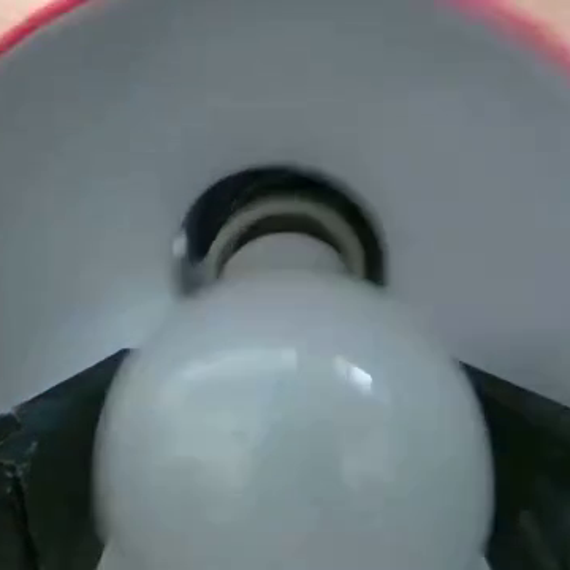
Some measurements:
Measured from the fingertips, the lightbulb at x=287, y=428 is 38 millimeters away.
